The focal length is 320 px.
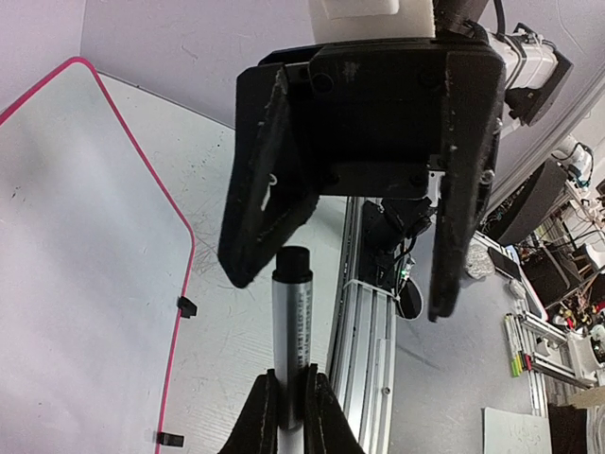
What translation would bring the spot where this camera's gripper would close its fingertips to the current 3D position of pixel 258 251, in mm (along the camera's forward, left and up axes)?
(6, 11, 42)

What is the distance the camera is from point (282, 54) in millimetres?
131

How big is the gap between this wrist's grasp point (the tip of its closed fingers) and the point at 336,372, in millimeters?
356

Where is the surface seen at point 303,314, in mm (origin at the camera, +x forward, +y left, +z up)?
(84, -3, -25)

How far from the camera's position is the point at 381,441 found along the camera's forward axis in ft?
1.17

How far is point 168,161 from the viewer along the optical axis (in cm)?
52.4

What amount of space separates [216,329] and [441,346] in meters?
0.40

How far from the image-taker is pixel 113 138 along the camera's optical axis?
0.909ft

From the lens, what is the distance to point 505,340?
59.9 centimetres

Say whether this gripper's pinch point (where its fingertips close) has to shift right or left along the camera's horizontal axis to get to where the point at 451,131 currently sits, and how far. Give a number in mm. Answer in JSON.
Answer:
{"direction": "right", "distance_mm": 42}

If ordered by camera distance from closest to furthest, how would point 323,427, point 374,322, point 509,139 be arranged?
point 323,427, point 374,322, point 509,139

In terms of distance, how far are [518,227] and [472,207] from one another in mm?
1290

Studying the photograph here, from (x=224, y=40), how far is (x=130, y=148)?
1.216ft

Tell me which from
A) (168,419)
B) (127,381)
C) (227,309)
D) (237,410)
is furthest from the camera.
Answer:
(227,309)

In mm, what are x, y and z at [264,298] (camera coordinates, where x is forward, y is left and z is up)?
(443, 42, -109)

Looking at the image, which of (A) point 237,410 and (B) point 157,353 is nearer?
(B) point 157,353

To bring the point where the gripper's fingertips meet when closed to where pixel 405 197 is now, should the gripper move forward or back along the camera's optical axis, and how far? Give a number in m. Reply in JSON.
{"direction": "forward", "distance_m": 0.049}

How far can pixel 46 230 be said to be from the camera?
0.19 meters

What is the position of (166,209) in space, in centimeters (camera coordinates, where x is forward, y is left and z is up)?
(36.2, 15.1, 1.4)

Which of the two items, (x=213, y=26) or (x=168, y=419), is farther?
(x=213, y=26)

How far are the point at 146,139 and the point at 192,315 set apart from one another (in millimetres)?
341

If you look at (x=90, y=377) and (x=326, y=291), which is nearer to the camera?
(x=90, y=377)

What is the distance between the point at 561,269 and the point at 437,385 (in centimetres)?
141.3

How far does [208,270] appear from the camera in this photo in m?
0.43

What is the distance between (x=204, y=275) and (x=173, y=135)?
0.966ft

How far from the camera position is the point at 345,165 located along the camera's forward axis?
0.14 metres

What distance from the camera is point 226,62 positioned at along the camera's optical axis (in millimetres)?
581
